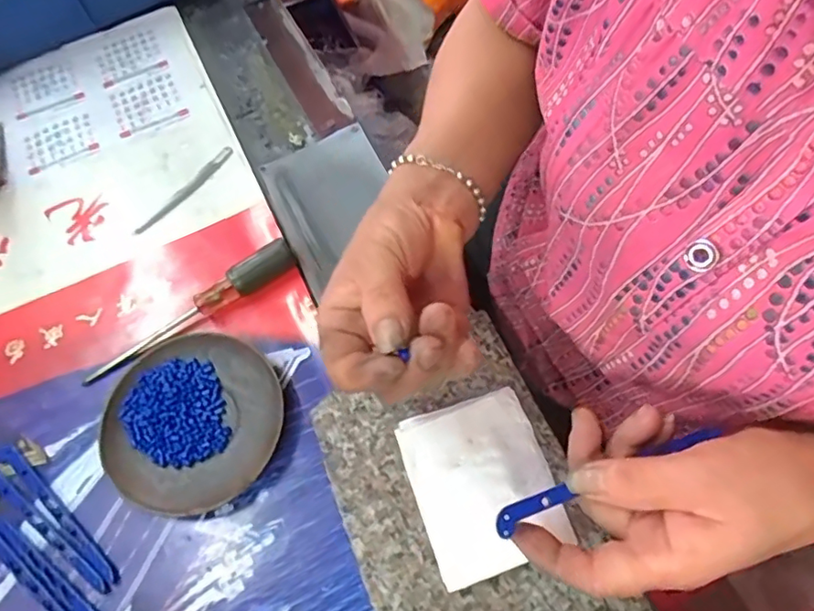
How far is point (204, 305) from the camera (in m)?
0.379
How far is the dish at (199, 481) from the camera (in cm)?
35.9
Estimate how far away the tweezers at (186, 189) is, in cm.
44.9
